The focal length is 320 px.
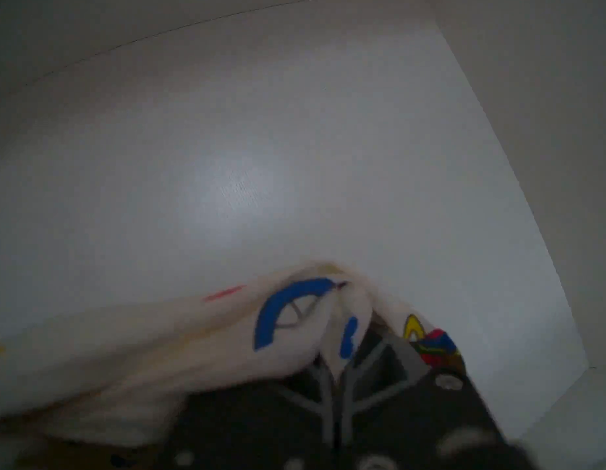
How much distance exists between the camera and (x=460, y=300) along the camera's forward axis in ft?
1.763

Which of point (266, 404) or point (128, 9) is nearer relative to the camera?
point (266, 404)

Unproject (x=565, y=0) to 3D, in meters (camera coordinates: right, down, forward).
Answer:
(0.389, -0.357, 0.353)

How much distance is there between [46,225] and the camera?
44.2cm

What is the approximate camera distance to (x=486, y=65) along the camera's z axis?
547 mm

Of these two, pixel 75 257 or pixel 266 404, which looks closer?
pixel 266 404

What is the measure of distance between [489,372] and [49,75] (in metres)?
0.916

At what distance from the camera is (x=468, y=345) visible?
529 mm

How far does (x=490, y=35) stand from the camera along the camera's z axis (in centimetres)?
50.7

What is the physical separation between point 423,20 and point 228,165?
51.7cm

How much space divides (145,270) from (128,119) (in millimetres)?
231

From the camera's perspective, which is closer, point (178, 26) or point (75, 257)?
point (75, 257)

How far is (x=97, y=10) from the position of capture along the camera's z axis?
38.2 cm

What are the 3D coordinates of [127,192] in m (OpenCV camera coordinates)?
(-0.258, -0.062, 0.468)

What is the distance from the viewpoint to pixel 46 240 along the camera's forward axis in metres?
0.439

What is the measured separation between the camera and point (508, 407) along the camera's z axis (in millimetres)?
528

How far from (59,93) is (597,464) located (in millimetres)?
1043
